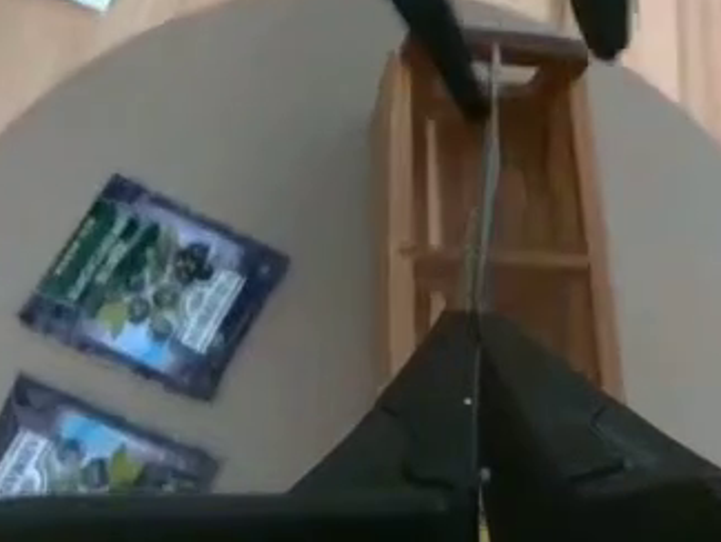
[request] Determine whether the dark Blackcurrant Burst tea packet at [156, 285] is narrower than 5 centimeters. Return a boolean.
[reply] false
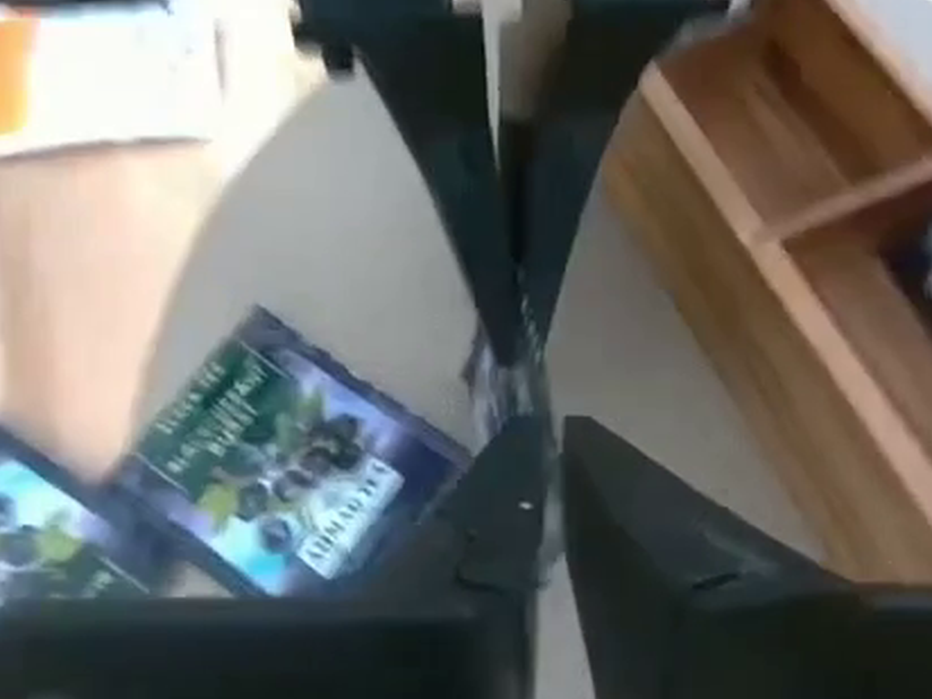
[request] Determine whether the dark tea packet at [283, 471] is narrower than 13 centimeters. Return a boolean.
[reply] true
